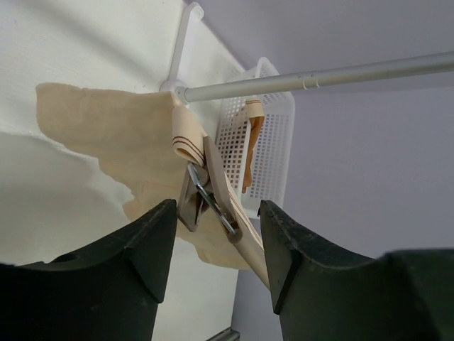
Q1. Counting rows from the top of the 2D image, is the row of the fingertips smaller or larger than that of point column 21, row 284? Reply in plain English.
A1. The row number is smaller for the fingertips.

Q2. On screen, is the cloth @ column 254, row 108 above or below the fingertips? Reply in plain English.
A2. The cloth @ column 254, row 108 appears above the fingertips in the photo.

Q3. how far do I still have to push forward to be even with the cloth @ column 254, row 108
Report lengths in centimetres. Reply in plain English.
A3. The forward offset of the cloth @ column 254, row 108 from the gripper's fingertips along the gripper's axis is 35.9 centimetres.

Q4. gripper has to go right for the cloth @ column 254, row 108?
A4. yes

